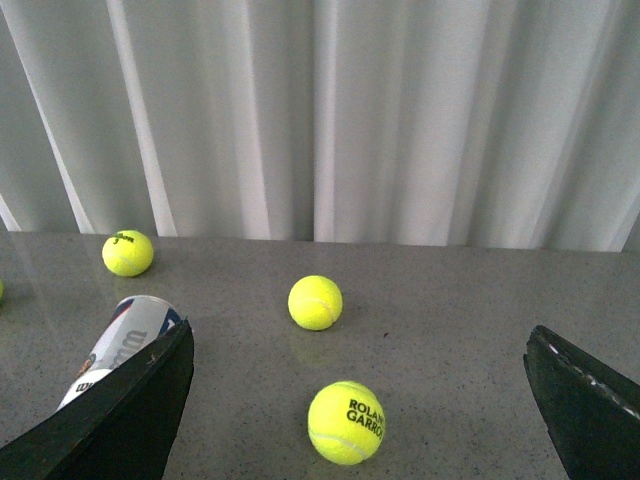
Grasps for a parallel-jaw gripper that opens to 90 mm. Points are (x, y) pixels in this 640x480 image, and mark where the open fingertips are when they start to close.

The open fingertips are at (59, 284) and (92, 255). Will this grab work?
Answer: No

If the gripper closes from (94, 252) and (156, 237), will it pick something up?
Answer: No

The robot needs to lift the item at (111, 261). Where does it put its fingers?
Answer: [[95, 261], [160, 247]]

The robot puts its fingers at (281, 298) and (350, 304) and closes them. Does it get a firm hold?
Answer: Yes

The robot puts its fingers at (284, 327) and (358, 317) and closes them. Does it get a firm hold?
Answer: No

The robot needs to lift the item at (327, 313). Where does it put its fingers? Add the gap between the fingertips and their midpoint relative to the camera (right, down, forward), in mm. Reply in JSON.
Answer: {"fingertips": [[280, 310], [350, 300]], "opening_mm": 89, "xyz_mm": [-6, 76, 498]}

